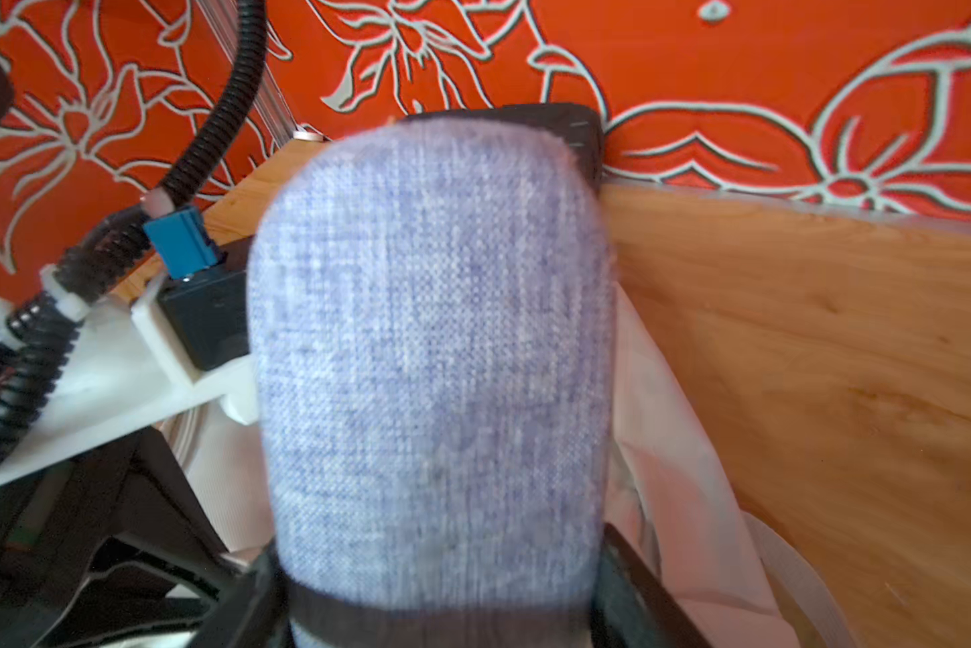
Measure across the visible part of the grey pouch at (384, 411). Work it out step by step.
True size ≈ 5.7 cm
Edge pixels: (260, 411), (610, 411)
Size in the image = 610 - 260 = 350 px
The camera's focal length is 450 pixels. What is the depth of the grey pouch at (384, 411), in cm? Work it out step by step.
Distance from the camera = focal length * true size / size in the image = 450 * 5.7 / 350 = 7.3 cm
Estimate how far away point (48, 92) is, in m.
0.534
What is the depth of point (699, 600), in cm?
20.5
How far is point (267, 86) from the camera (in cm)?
71.5
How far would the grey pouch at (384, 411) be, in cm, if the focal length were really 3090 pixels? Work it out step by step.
Distance from the camera = focal length * true size / size in the image = 3090 * 5.7 / 350 = 50.3 cm
